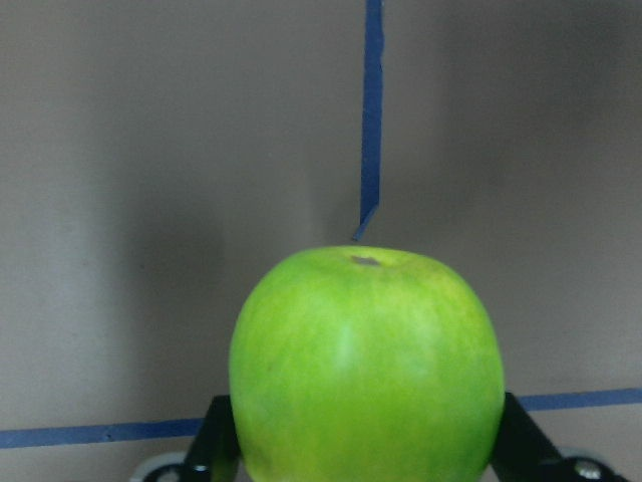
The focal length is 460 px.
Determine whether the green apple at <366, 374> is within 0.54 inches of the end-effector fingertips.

Nope.

